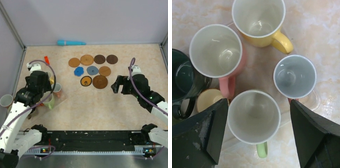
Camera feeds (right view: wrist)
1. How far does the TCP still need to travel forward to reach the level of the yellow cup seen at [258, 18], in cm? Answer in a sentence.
Along where the gripper points, the separation between its tips and the yellow cup seen at [258, 18] is 23.5 cm.
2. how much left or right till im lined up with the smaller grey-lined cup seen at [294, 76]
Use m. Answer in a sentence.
The off-center distance of the smaller grey-lined cup seen at [294, 76] from the gripper centerline is 0.078 m to the right.
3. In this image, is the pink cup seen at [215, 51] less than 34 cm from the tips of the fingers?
yes
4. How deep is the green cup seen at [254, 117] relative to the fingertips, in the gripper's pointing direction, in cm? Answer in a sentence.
The along-axis distance from the fingertips to the green cup seen at [254, 117] works out to 7.3 cm.
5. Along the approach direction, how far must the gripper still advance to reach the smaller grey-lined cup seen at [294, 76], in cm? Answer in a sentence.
The axial distance from the jaws to the smaller grey-lined cup seen at [294, 76] is 13.7 cm.
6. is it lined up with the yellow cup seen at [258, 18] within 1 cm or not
no
